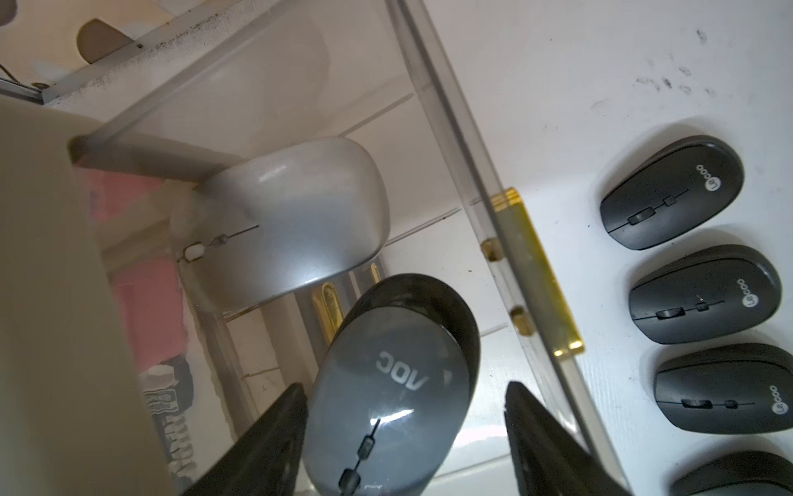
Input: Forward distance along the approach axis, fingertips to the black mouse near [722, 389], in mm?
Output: 84
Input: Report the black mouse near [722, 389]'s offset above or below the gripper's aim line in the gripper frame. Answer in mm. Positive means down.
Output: 101
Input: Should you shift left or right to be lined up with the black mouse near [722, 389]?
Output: right
